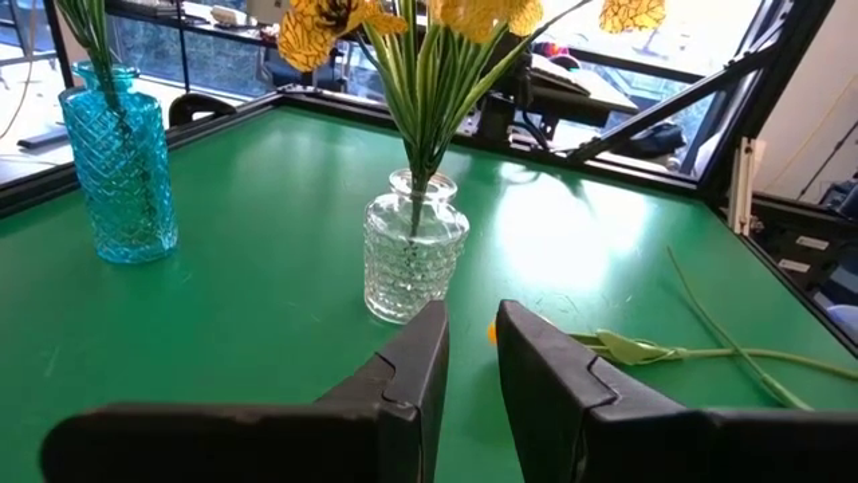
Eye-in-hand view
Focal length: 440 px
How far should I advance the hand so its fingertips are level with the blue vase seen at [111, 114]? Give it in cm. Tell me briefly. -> About 19.4 cm, forward only.
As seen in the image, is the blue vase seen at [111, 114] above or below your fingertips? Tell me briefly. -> In the image, the blue vase seen at [111, 114] is above the fingertips.
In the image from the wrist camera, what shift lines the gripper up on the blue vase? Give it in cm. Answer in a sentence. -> Move 22.0 cm to the left and 4.1 cm up to align with the blue vase.
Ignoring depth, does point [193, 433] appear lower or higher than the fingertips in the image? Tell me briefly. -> Point [193, 433] is lower in the image.
